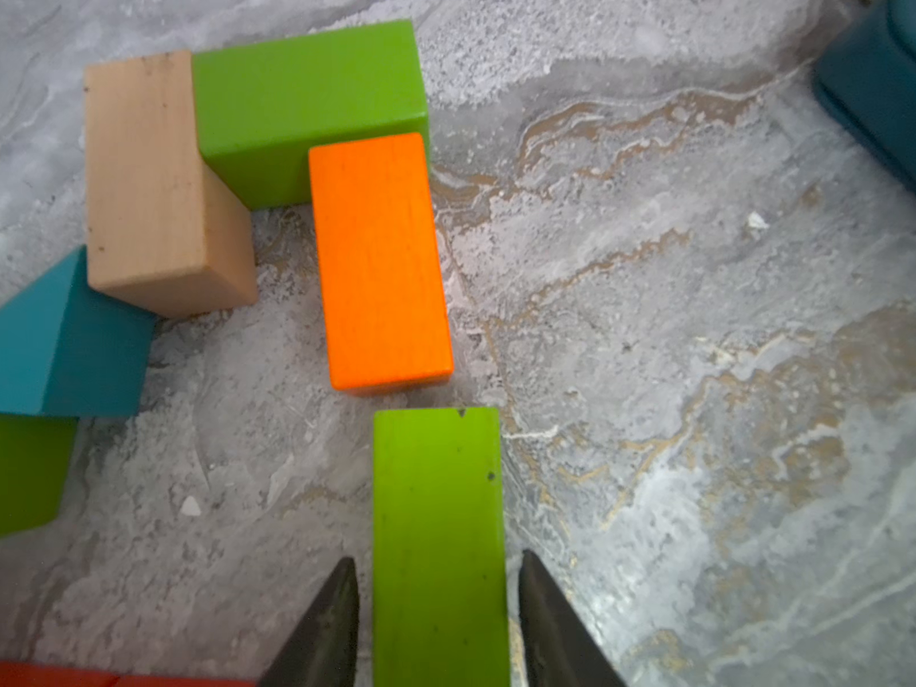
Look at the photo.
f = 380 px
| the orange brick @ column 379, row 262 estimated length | 6.0 cm |
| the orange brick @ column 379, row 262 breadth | 2.9 cm |
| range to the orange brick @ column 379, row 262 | 9.4 cm |
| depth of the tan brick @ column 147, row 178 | 9.6 cm |
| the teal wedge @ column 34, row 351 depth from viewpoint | 9.0 cm |
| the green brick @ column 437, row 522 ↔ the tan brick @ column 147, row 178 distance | 10.6 cm |
